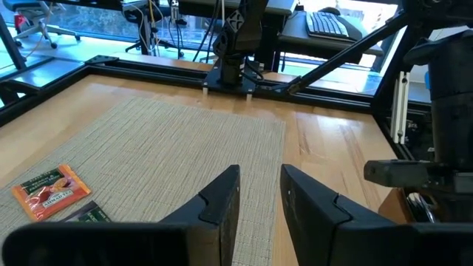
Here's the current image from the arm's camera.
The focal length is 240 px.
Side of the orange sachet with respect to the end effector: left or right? left
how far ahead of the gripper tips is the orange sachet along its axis 18.5 cm
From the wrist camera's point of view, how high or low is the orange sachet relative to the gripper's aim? down 12.6 cm
